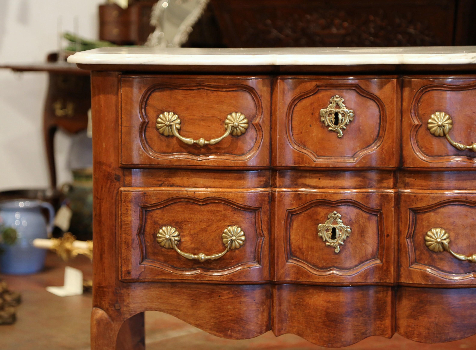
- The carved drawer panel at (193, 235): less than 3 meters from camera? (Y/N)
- Y
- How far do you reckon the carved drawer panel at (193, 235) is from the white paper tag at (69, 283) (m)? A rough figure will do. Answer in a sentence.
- The segment joining the carved drawer panel at (193, 235) and the white paper tag at (69, 283) has a length of 1.0 meters.
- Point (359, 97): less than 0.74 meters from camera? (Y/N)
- N
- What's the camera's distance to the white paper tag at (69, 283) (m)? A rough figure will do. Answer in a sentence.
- The camera's distance to the white paper tag at (69, 283) comes out to 2.3 meters.
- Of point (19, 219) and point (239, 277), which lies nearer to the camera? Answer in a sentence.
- Of point (19, 219) and point (239, 277), nearest the camera position is point (239, 277).
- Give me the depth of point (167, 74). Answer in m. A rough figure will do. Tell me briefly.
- Looking through the camera, point (167, 74) is about 1.4 meters away.
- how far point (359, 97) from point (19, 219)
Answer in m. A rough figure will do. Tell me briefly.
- Point (359, 97) and point (19, 219) are 1.4 meters apart.
